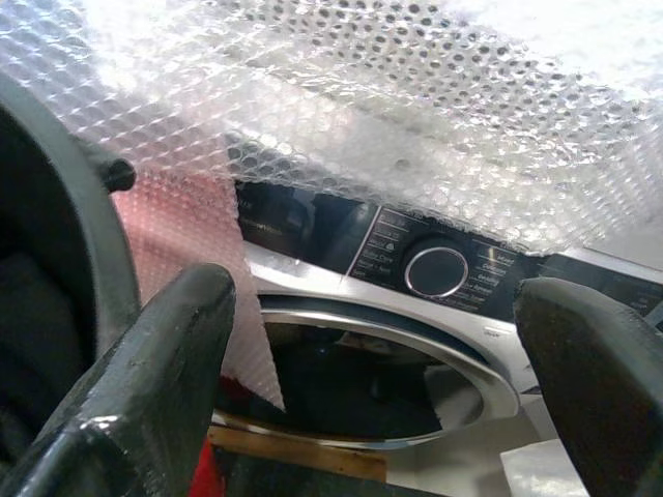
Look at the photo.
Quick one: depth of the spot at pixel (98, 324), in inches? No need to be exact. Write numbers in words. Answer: Six inches
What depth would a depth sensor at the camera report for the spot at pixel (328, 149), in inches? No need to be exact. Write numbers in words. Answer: Eight inches
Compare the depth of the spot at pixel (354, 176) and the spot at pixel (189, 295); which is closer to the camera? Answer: The spot at pixel (189, 295)
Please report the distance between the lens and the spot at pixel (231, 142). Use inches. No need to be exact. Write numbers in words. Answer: Eight inches
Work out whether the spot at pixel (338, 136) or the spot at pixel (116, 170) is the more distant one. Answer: The spot at pixel (338, 136)
